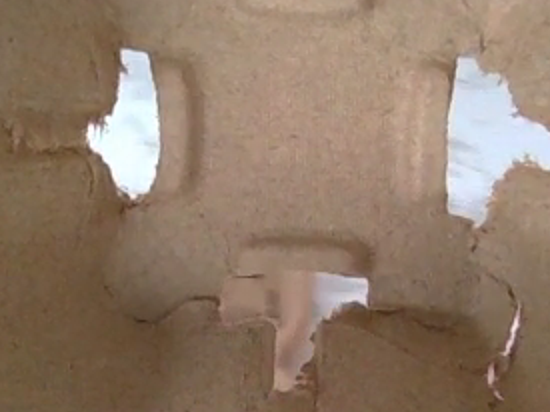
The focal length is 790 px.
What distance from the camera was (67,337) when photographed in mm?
90

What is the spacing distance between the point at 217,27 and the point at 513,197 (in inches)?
1.46

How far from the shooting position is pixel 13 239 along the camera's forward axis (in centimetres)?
8.4

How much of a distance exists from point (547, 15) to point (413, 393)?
43mm

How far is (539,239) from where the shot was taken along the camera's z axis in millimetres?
85

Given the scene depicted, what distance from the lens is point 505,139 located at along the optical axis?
25.02 inches

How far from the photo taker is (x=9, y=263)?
84 millimetres

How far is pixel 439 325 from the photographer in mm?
93

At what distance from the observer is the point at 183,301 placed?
97 mm

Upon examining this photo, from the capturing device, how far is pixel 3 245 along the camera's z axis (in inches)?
3.26

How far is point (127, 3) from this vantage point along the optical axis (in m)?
0.087

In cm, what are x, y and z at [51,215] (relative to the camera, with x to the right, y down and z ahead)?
(-2.5, 0.1, 8.7)

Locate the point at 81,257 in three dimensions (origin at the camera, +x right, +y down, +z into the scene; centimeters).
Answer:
(-2.3, 0.6, 9.1)

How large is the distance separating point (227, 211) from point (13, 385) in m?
0.031

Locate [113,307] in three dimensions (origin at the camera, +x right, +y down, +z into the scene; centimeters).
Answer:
(-2.0, 1.2, 9.5)
